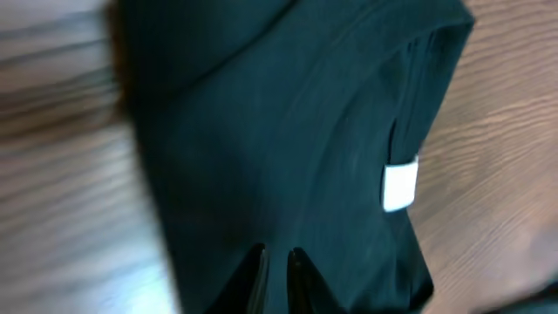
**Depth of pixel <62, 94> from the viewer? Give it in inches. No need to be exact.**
4 inches

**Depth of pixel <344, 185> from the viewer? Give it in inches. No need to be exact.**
8 inches

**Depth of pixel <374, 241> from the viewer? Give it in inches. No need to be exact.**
9 inches

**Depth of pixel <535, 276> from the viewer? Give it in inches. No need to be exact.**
21 inches

